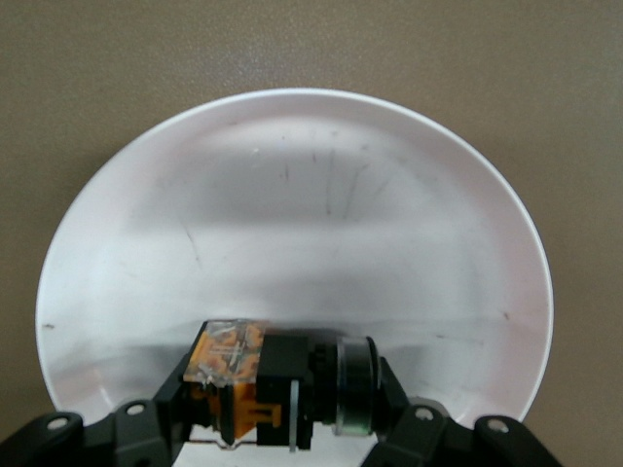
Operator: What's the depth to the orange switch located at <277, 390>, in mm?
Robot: Its depth is about 120mm.
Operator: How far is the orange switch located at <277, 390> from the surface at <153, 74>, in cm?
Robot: ~11.3cm
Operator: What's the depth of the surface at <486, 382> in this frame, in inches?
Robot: The surface at <486, 382> sits about 6.2in away.
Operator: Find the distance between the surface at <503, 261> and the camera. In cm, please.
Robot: Maybe 14.0cm.
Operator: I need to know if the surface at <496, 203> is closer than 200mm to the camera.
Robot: Yes
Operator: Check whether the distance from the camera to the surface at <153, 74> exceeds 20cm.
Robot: No
